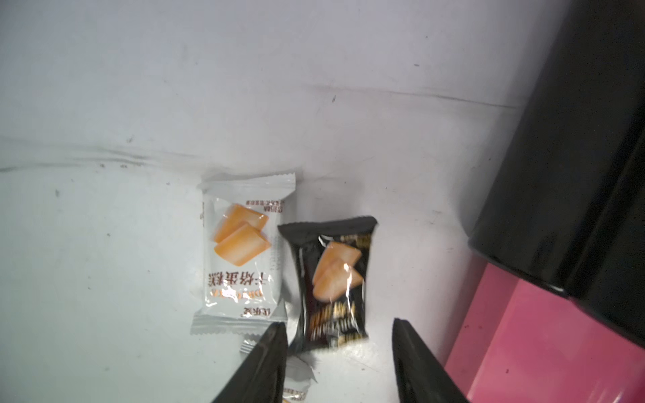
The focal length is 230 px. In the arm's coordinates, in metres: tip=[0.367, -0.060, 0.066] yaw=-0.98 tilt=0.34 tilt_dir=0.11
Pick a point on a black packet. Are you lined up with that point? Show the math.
Black packet: at (332, 300)
Where the gripper would land: (324, 302)
Offset right in the image ≈ 0.005 m
Offset up in the image ≈ 0.002 m
Image right, in the arm's axes = (cos(yaw), sin(yaw)) = (cos(-0.98), sin(-0.98)) = (0.557, -0.830)
Image up, in the arm's axes = (-sin(yaw), cos(yaw)) = (0.830, 0.557)
Move = offset right × image right + offset up × image up = 0.005 × (0.557, -0.830) + 0.002 × (0.830, 0.557) = (0.004, -0.003) m
Target = tip + move = (0.367, -0.060) + (0.004, -0.003) = (0.371, -0.063) m
Distance to move = √(0.004² + (-0.003)²) = 0.005 m
Lined up (within 0.02 m)? 0.005 < 0.02, so yes
